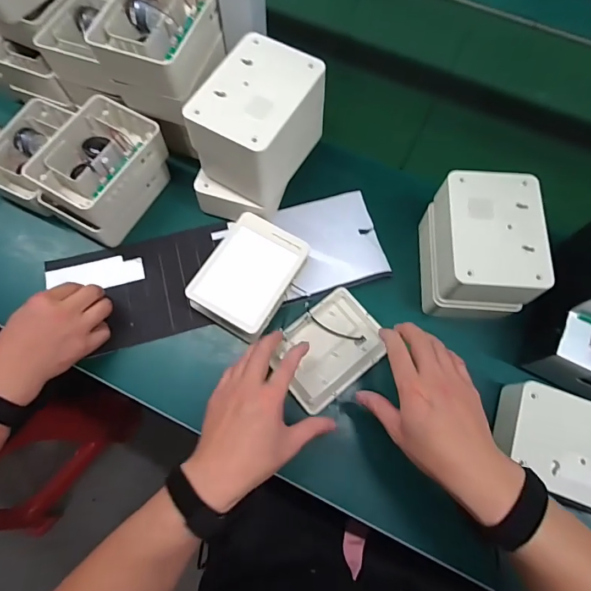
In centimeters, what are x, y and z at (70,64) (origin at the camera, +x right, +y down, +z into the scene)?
(-29.5, -30.2, 52.4)

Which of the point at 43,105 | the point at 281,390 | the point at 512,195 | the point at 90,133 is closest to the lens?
the point at 281,390

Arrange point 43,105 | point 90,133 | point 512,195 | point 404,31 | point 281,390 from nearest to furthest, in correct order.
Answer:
point 281,390 < point 512,195 < point 90,133 < point 43,105 < point 404,31

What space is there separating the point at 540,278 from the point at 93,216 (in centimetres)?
50.5

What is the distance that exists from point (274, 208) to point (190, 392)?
0.258 meters

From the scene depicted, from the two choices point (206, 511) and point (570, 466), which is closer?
point (206, 511)

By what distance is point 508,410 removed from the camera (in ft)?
1.472

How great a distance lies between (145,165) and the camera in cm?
51.0

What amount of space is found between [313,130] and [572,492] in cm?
47.9

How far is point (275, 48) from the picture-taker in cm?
44.6

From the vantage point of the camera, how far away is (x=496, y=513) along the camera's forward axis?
319 millimetres

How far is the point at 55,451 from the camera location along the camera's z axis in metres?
1.071

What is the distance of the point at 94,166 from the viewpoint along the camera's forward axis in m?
0.491

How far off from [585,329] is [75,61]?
2.262ft

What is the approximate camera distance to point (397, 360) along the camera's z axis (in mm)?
396

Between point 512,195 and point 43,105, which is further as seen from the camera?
point 43,105

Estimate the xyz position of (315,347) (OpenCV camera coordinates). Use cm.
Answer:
(2.4, 6.2, 49.4)

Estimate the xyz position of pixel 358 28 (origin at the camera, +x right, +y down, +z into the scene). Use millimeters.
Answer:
(130, -558, 840)

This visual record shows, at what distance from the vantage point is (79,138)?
511mm

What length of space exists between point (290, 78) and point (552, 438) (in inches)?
18.21

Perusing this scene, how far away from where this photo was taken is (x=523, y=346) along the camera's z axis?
50.9cm

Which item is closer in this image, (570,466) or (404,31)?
(570,466)

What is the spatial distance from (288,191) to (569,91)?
0.521 metres
